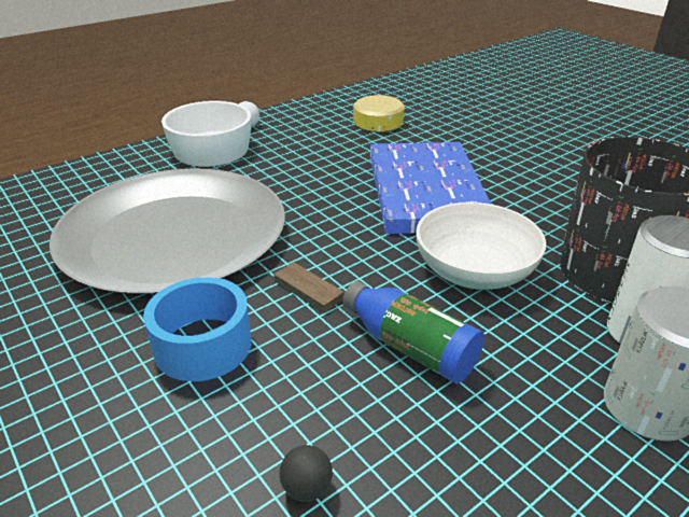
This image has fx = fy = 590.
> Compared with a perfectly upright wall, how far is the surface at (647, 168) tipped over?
roughly 1°
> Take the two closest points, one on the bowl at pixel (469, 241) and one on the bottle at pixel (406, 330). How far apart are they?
roughly 6.0 centimetres
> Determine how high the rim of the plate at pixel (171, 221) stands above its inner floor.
roughly 2.0 centimetres
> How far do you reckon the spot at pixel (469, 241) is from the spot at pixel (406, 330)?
roughly 22.0 centimetres
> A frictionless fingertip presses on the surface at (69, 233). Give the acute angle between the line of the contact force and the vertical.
roughly 29°
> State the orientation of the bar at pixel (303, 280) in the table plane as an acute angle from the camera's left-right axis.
roughly 43°
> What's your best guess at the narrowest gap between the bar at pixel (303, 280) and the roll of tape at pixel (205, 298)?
roughly 6.8 centimetres
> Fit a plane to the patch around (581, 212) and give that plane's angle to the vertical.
roughly 1°
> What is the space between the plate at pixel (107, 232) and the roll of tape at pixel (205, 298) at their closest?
roughly 2.0 centimetres
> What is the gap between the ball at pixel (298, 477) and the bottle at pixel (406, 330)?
roughly 13.1 centimetres
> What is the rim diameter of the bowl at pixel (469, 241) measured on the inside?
roughly 13.5 centimetres
